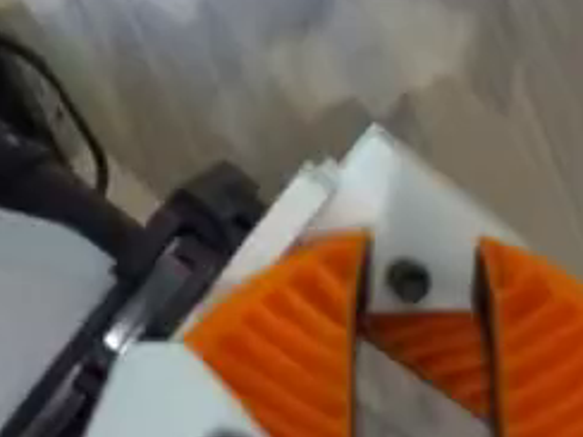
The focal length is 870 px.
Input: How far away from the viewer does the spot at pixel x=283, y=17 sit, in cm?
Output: 36.7 cm
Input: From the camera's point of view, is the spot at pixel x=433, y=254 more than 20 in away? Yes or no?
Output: No
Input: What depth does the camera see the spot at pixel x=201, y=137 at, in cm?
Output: 38.8 cm
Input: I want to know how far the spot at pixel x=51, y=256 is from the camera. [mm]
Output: 183 mm
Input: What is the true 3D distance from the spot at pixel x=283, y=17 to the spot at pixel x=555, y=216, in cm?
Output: 14.1 cm
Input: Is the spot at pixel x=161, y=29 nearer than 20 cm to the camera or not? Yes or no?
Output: No
